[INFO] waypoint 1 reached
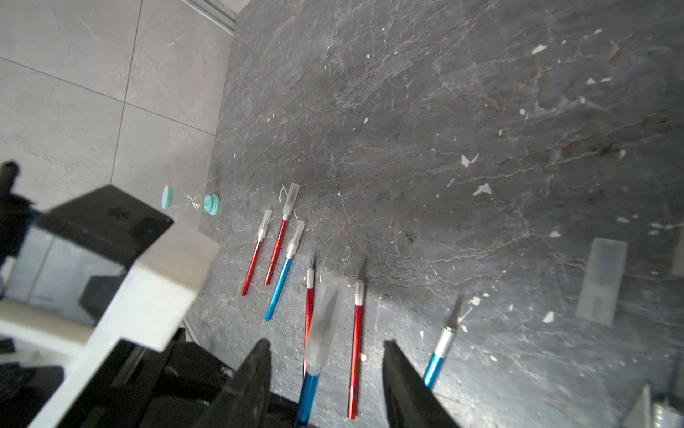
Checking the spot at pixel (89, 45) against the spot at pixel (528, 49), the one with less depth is the spot at pixel (528, 49).
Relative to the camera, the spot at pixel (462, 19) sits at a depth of 19.6 cm.
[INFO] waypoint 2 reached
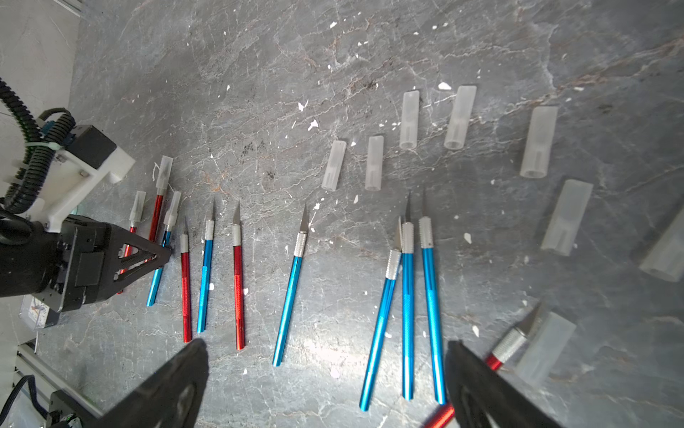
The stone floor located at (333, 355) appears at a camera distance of 19.9 cm.
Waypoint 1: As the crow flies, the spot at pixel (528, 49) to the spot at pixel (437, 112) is 6.4 cm.
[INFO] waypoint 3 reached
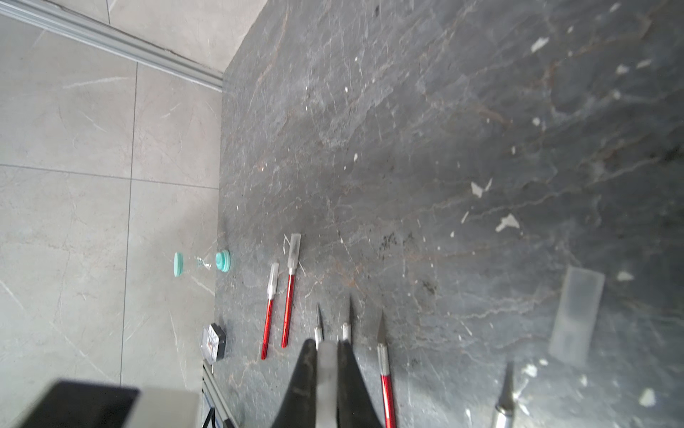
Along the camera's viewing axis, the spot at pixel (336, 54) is 26.2 cm out.
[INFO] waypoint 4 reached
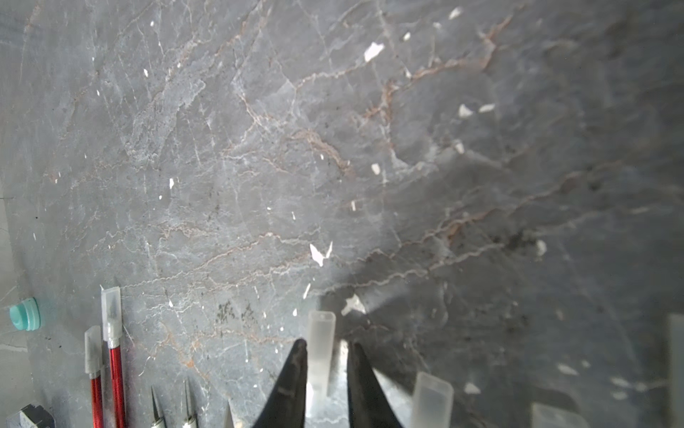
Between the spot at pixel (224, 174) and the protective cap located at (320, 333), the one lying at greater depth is the spot at pixel (224, 174).
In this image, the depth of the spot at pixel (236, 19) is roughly 11.5 cm.
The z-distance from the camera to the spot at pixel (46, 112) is 25.0 cm.
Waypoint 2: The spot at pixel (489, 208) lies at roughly 16.1 cm from the camera.
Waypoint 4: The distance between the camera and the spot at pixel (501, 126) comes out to 7.0 cm.
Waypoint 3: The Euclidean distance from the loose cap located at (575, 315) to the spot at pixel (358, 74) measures 22.8 cm.
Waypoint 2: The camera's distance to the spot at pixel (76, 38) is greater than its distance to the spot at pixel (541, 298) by 40.5 cm.
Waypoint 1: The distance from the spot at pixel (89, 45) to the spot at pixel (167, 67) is 13.3 cm.
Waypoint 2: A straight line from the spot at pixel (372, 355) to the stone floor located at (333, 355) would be 3.7 cm long.
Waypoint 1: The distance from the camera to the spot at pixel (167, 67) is 57.4 cm.
